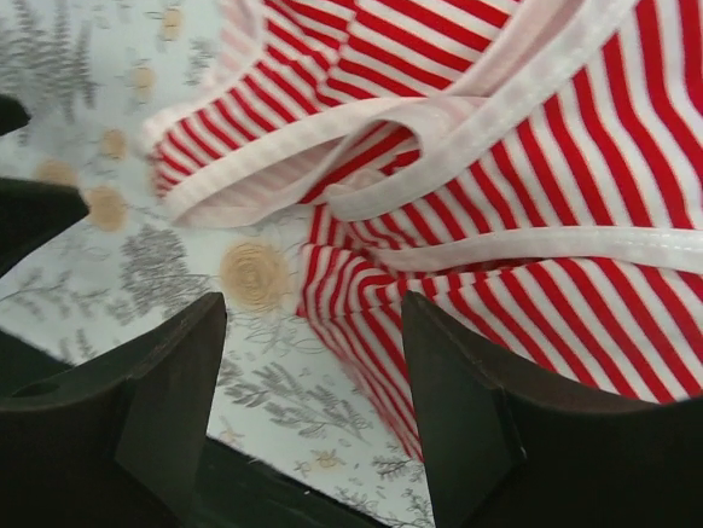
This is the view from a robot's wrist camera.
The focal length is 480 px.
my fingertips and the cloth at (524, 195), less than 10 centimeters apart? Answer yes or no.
Yes
